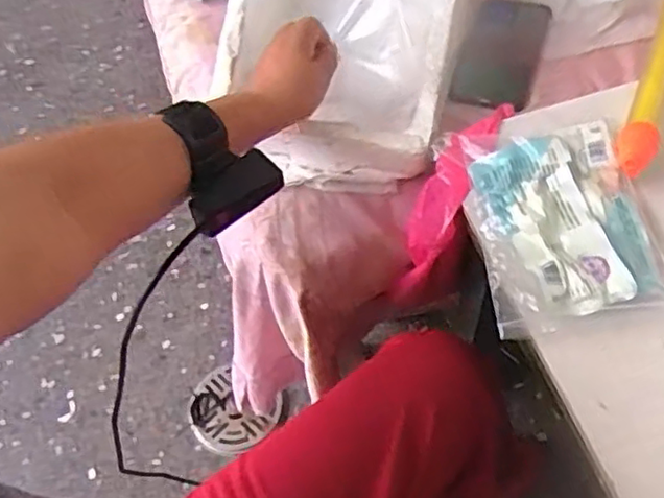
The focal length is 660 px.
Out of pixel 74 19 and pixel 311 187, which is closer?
pixel 311 187

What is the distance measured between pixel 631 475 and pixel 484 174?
259mm

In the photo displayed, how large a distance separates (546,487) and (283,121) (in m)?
0.613

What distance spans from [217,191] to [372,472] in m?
0.230

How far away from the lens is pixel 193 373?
0.996 meters

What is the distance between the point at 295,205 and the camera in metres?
0.622

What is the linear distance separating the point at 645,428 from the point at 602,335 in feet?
0.224

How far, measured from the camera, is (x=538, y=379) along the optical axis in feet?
3.014

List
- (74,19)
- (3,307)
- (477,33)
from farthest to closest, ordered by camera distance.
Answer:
(74,19) → (477,33) → (3,307)

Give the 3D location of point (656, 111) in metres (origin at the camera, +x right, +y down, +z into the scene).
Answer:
(0.275, -0.116, 0.546)

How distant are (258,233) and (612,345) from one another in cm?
32.4

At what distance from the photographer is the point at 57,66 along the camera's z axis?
1382 mm

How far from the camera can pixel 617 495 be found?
422 mm

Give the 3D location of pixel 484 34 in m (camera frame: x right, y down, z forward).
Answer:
(0.173, -0.239, 0.741)

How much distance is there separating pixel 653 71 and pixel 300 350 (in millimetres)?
429

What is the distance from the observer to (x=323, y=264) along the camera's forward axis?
2.015ft

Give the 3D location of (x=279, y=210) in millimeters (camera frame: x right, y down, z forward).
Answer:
(-48, -35, 625)

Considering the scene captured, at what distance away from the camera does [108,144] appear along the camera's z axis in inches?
17.11

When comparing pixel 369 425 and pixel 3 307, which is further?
pixel 369 425

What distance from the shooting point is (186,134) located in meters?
0.480

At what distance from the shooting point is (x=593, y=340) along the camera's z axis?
455 millimetres

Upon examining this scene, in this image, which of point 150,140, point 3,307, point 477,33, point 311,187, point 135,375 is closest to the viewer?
point 3,307

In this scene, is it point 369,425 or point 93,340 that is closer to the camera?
point 369,425
